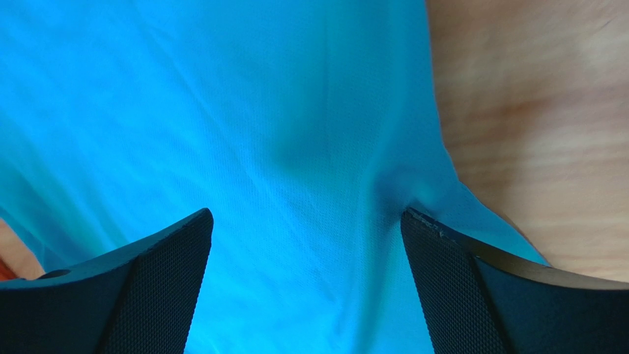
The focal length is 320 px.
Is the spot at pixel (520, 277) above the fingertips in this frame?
no
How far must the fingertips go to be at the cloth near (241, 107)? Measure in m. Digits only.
0.061
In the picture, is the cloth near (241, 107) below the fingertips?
no
